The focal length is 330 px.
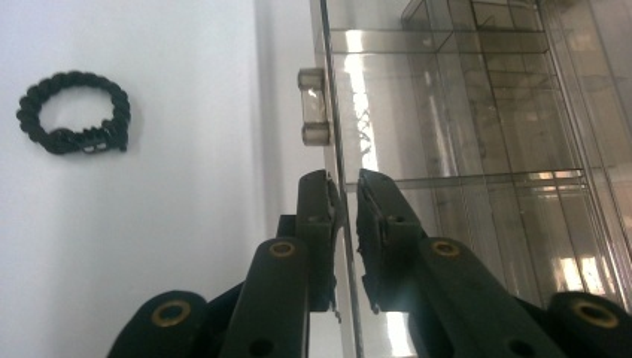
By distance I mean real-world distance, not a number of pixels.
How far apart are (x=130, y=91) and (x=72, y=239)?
92mm

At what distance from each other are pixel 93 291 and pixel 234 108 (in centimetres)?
13.2

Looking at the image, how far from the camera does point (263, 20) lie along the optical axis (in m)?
0.233

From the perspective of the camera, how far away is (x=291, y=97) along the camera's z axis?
0.733 feet

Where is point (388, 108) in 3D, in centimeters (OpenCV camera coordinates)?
(5.2, -5.0, 22.9)

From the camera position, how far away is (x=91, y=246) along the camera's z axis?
0.577ft

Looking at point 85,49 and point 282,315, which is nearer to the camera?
point 282,315

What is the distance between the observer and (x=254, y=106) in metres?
0.216

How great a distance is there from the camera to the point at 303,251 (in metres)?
0.071

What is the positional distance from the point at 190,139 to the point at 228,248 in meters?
0.071

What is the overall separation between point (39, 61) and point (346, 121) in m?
0.192

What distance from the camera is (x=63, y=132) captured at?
0.172 m

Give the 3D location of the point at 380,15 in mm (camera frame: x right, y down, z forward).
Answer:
(52, -129, 256)

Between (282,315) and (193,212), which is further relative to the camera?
(193,212)

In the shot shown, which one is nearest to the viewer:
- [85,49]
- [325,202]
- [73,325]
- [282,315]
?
[282,315]

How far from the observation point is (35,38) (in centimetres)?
19.6

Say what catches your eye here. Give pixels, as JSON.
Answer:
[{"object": "clear box", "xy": [464, 112]}]

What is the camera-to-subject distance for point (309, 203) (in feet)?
0.290
